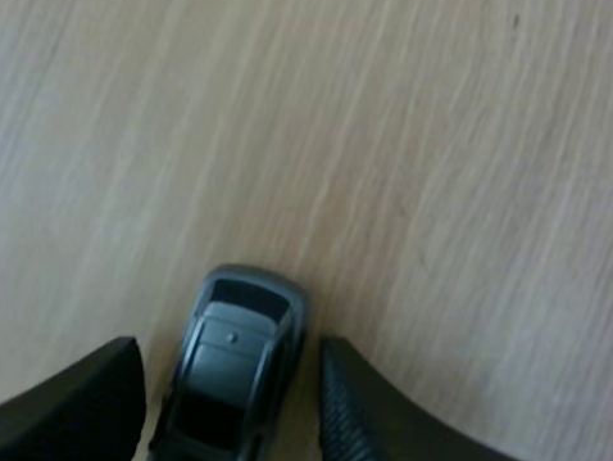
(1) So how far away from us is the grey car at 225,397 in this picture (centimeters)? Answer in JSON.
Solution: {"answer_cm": 11}
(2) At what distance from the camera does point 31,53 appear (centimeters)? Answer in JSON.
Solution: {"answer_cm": 13}
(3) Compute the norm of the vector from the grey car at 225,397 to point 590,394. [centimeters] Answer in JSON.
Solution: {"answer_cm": 9}
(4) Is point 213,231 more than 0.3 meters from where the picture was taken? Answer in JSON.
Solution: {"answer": false}
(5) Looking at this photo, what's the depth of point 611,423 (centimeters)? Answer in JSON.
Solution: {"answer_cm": 12}
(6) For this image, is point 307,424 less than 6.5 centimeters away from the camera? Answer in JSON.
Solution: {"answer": false}
